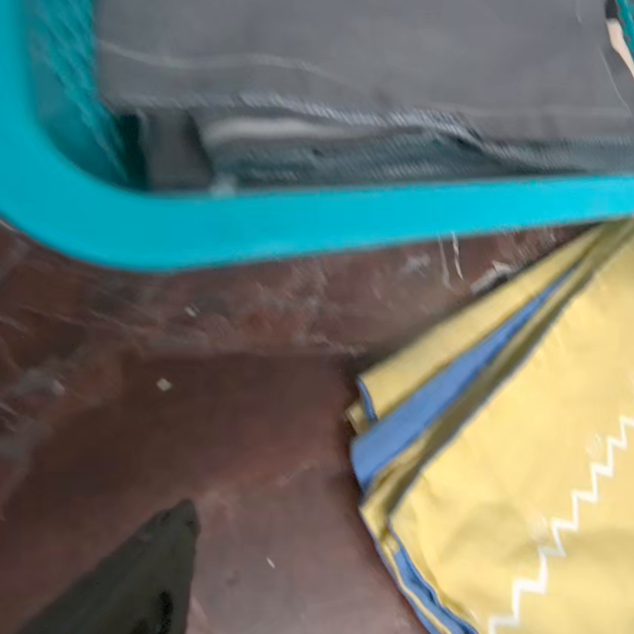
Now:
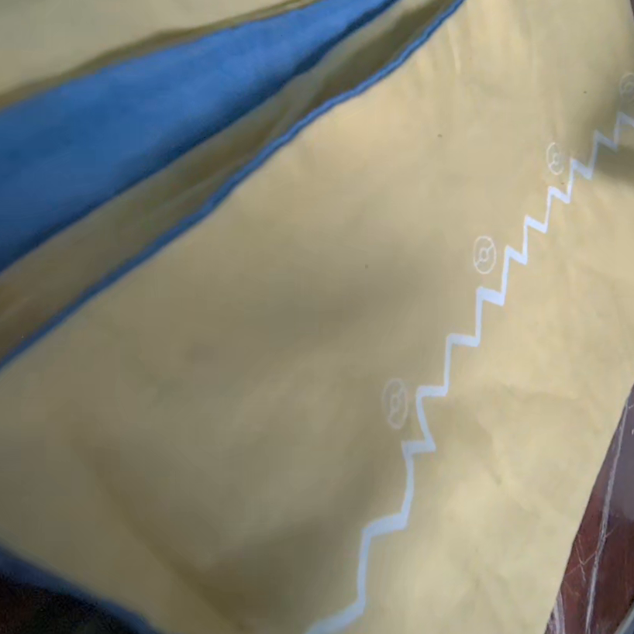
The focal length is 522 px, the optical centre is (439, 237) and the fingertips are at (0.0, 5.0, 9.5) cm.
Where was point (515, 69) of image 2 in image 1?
[600, 332]
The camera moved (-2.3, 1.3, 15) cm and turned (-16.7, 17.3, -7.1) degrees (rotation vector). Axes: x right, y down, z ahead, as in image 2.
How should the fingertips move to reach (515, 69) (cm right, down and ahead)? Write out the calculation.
Match in image 1: (600, 332)
Lens distortion: small, but non-square pixels can throw off triangulation
Depth ≈ 16.7 cm
Right of the camera ≈ 2.4 cm
Down from the camera ≈ -5.1 cm
From the fingertips = (right, down, depth) - fingertips = (2.4, -5.1, 16.7) - (0.0, 5.0, 9.5) = (2.4, -10.1, 7.2) cm
Would closing now pinch that exact spot? no
